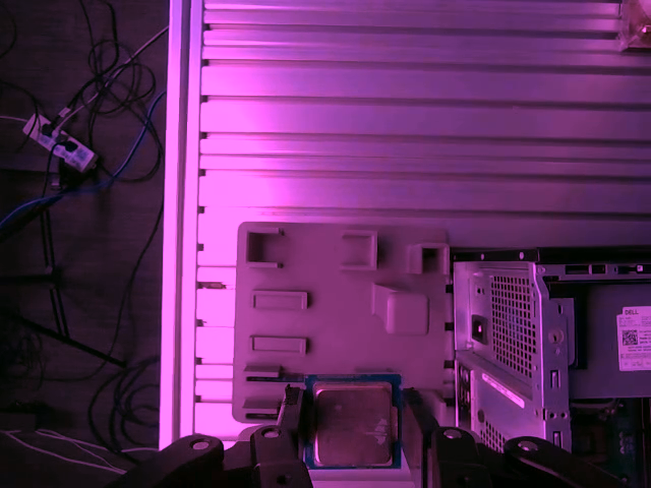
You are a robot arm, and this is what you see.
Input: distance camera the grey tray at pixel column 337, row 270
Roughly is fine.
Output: around 42 cm
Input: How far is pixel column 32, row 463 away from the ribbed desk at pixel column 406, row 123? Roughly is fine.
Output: around 155 cm
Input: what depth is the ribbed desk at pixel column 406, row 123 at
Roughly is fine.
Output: around 43 cm
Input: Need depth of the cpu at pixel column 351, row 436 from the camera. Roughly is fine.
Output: around 15 cm
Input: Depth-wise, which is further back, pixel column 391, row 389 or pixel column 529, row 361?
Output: pixel column 529, row 361
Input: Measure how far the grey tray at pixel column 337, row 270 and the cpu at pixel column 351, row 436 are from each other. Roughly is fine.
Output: around 27 cm
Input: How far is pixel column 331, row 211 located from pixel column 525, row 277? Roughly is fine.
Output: around 20 cm
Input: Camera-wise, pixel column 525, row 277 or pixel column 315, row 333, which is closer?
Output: pixel column 525, row 277
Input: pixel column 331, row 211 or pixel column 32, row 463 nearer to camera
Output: pixel column 331, row 211
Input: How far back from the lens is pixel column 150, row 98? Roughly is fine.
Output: around 129 cm
